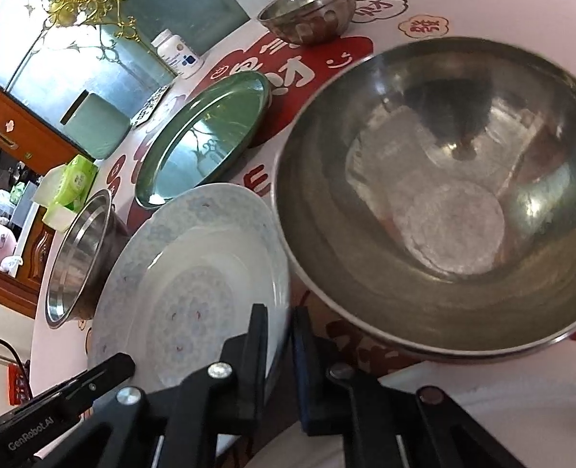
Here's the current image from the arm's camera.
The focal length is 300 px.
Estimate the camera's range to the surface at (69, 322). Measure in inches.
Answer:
It's 11.6 inches away.
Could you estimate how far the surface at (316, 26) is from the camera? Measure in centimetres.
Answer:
Looks like 23.8 centimetres.
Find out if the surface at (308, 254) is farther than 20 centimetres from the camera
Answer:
no
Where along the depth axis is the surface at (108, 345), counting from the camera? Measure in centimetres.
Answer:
Around 17.7 centimetres.
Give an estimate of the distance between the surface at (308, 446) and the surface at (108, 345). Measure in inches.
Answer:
6.4 inches
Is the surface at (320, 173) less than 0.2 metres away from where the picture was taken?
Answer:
yes
